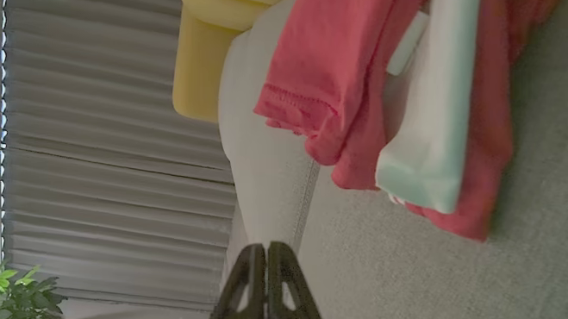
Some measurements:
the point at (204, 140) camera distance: 3.74 metres
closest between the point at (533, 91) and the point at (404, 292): The point at (533, 91)
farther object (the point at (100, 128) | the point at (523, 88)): The point at (100, 128)
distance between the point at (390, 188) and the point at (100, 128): 3.79 metres
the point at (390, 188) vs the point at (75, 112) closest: The point at (390, 188)
